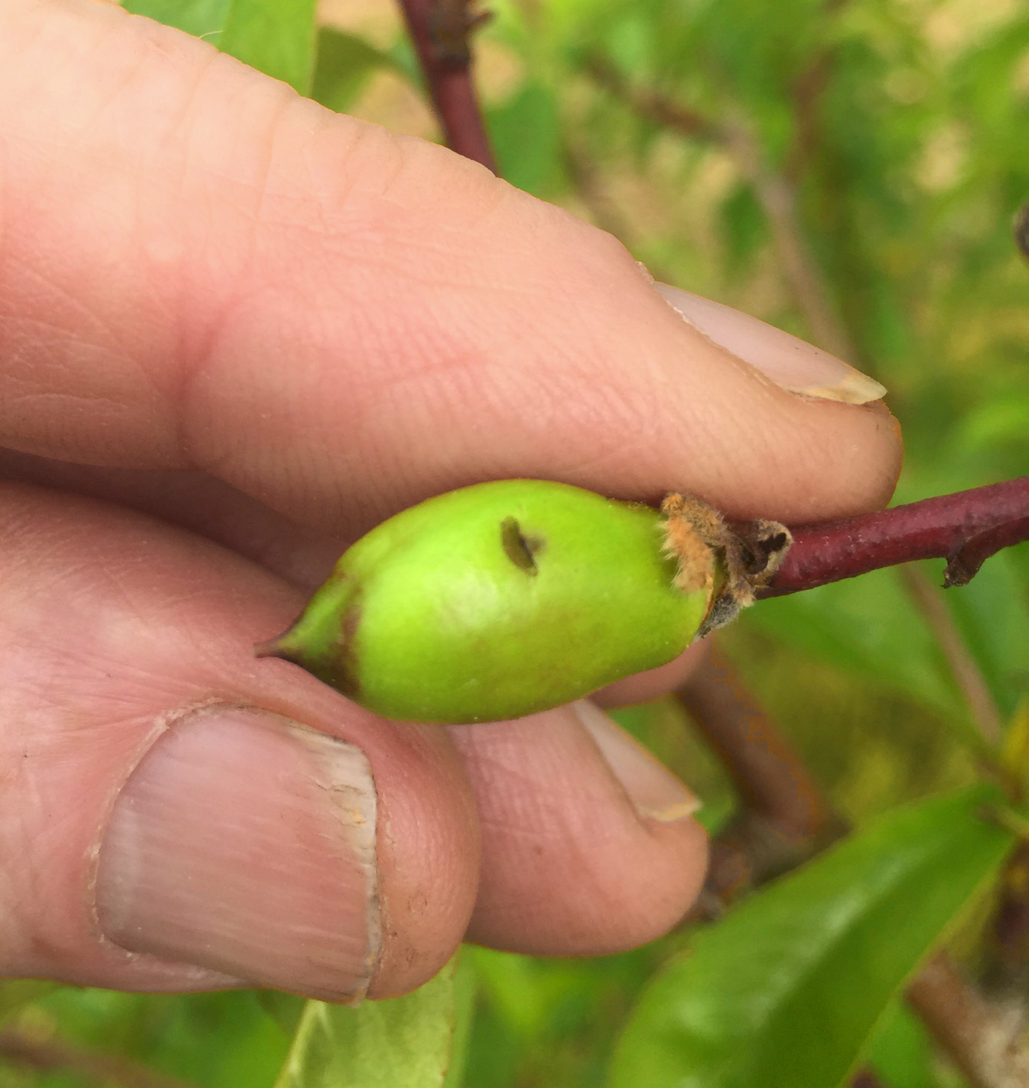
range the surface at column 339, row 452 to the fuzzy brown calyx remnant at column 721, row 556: 0.026 m.
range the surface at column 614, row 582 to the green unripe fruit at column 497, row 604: 0.007 m.
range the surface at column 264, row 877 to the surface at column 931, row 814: 0.054 m.
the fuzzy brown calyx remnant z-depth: 0.097 m.
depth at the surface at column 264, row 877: 0.103 m.
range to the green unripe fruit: 0.089 m.
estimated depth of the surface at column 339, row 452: 0.105 m.
